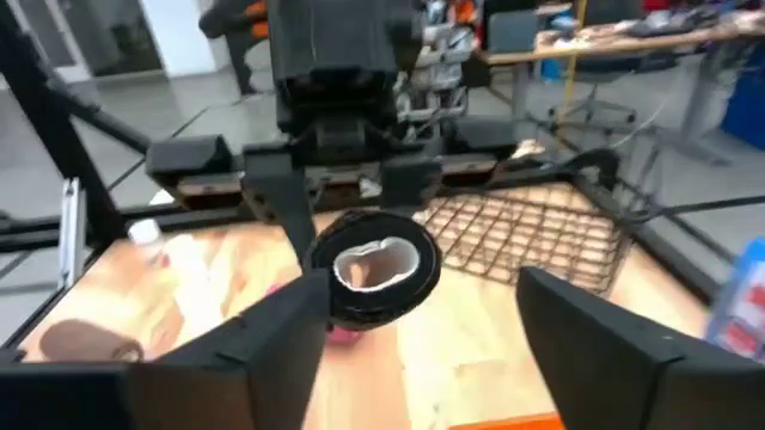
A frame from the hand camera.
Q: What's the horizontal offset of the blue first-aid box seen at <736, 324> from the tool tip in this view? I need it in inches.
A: 9.3 inches to the right
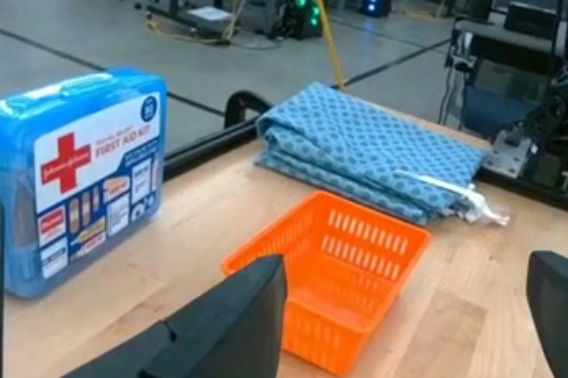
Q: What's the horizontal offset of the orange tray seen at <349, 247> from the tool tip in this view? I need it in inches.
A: 0.8 inches to the left
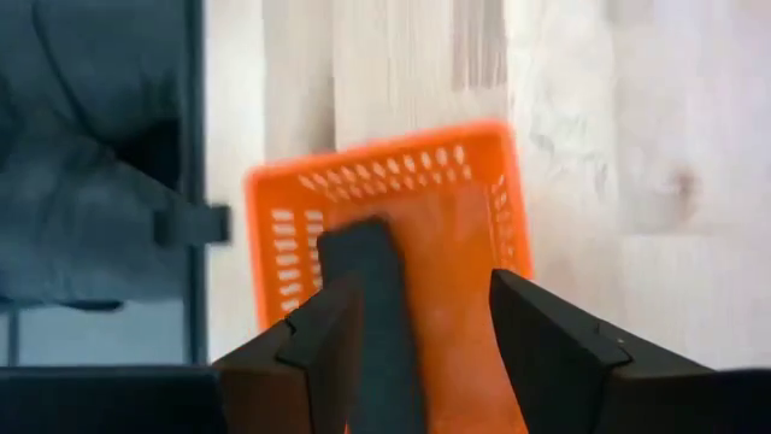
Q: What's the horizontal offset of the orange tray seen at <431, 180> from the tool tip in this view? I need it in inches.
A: 0.4 inches to the right
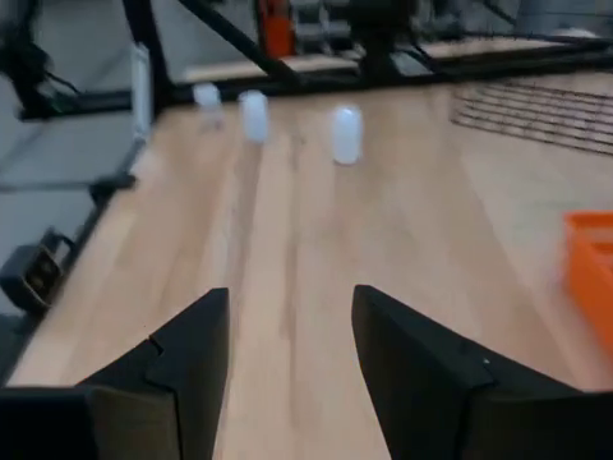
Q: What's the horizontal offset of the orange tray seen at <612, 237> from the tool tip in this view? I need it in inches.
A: 10.5 inches to the right
